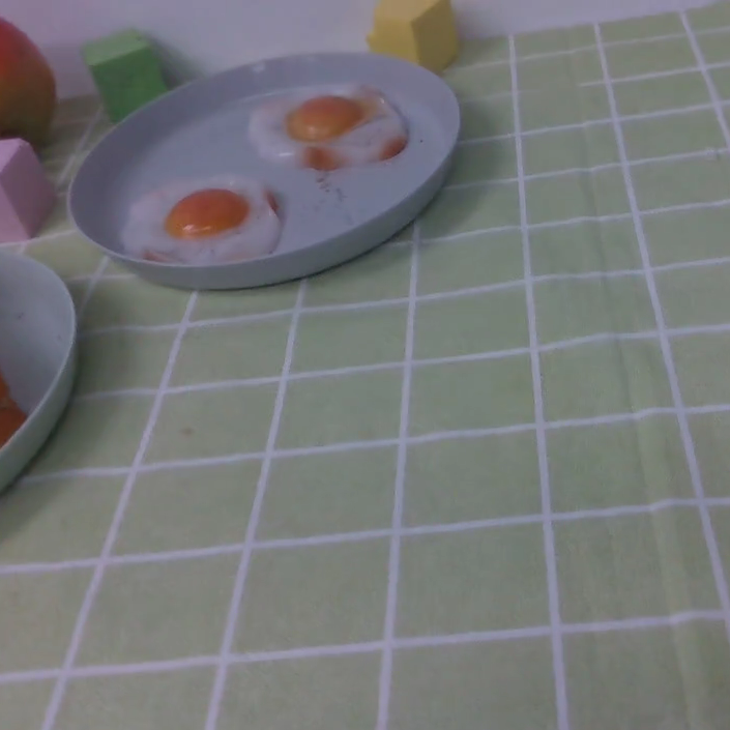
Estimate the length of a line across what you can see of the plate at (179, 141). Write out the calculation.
Real span ≈ 18.1 cm
Edges: (74, 221), (459, 125)
Span in pixels = √((459 − 74)² + (221 − 125)²) = 397 px
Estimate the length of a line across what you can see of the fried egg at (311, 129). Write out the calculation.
Real span ≈ 7.6 cm
Edges: (251, 141), (398, 114)
Span in pixels = √((398 − 251)² + (141 − 114)²) = 149 px
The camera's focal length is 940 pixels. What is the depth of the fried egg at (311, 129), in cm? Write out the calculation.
Depth = focal length × real span / span in pixels = 940 × 7.6 / 149 = 47.9 cm
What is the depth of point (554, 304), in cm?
36.1
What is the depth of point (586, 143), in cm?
44.0
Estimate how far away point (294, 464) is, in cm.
32.3
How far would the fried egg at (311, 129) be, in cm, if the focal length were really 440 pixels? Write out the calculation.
Depth = focal length × real span / span in pixels = 440 × 7.6 / 149 = 22.4 cm
